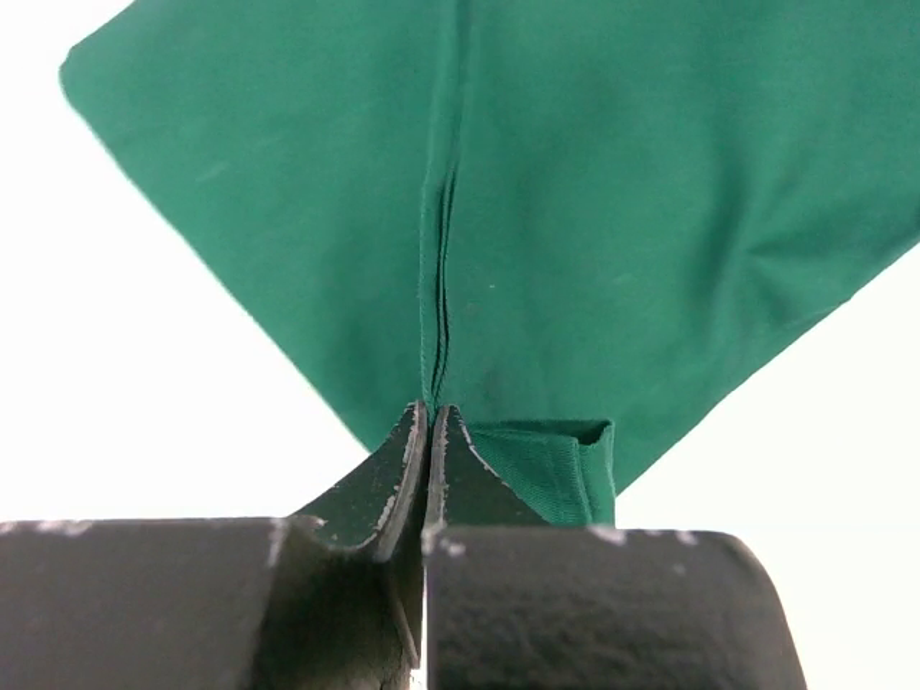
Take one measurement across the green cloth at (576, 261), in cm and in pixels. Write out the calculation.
True size ≈ 31.6 cm
Edge pixels: (204, 261), (891, 261)
Size in pixels = 891 − 204 = 687 px
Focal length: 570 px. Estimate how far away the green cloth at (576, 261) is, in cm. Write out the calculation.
Distance from the camera = focal length × true size / size in pixels = 570 × 31.6 / 687 = 26.2 cm
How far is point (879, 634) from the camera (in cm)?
33.5
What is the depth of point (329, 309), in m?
0.25
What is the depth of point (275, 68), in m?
0.22
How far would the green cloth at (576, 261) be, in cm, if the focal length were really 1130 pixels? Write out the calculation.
Distance from the camera = focal length × true size / size in pixels = 1130 × 31.6 / 687 = 52.0 cm
